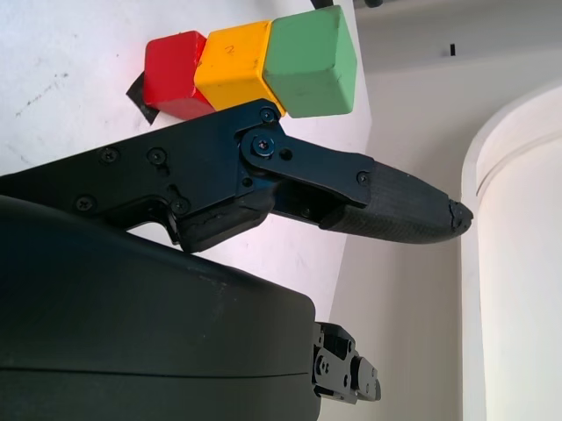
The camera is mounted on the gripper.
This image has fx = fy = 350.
Distance of the green block at x=312, y=62 from camera < 9 centimeters? Write 1 for yes and 0 for no.
=> 0
Given point x=521, y=76 and point x=115, y=189, return the one farther from the camera.
=> point x=521, y=76
how far between the green block at x=312, y=62 and point x=478, y=46
Use centimeters.
=> 162.2 centimeters
Tell which is farther away: point x=114, y=17 or point x=206, y=162.
=> point x=114, y=17
